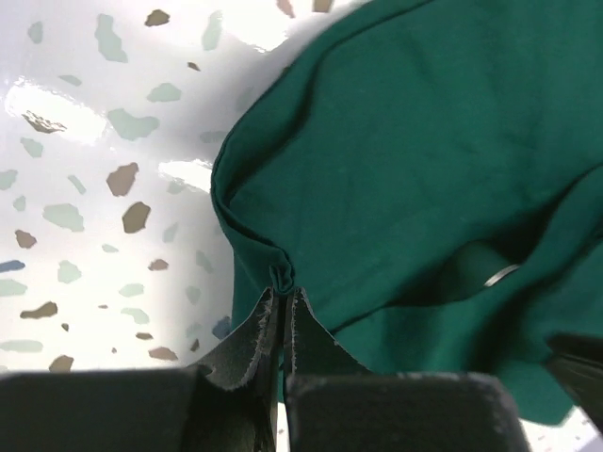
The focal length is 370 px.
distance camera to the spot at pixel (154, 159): 18.7 cm.
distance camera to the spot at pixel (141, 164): 18.7 cm.
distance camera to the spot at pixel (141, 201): 19.6 cm.
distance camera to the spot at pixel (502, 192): 27.6 cm.
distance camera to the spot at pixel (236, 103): 18.6 cm.
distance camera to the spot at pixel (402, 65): 20.4 cm.
